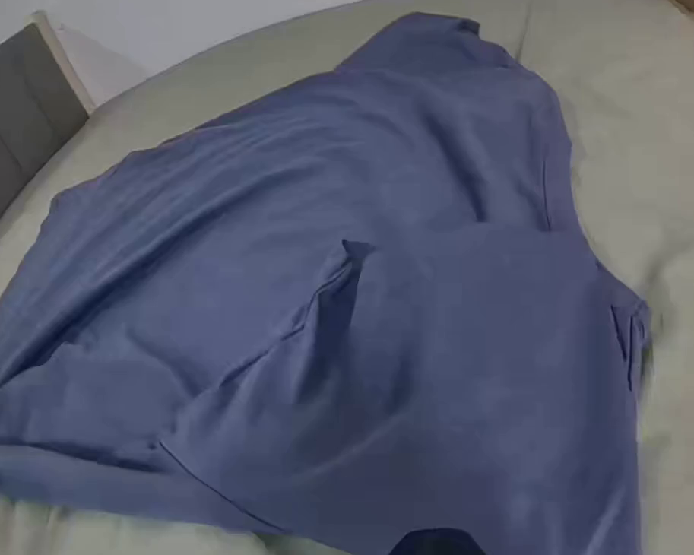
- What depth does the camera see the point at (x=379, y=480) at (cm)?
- ~16.1 cm
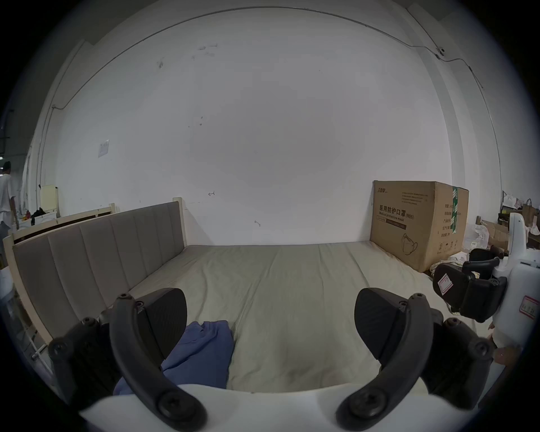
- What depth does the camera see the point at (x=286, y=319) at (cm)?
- ~44.9 cm
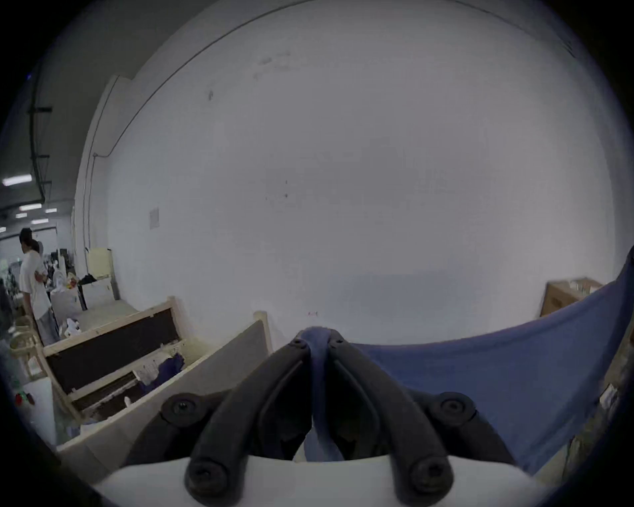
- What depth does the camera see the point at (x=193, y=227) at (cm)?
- ~98.5 cm
